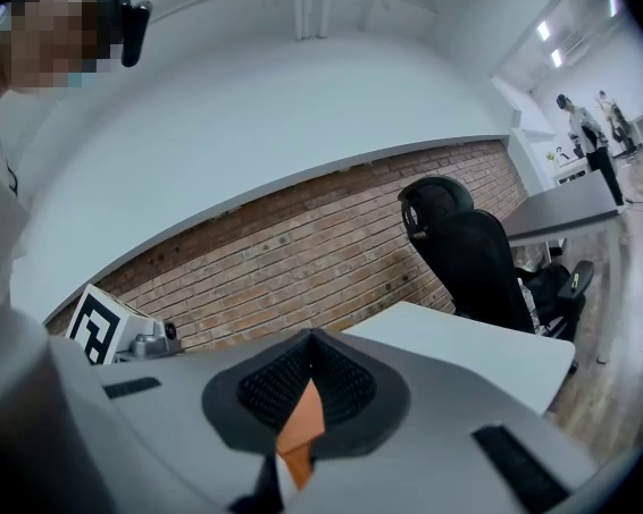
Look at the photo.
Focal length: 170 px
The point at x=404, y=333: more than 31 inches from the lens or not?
Nope.
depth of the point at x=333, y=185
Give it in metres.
0.862 metres.
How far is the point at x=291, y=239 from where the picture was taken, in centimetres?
81.1 centimetres.
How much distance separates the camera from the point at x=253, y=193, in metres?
0.713 metres.
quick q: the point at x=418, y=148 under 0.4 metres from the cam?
Nope.
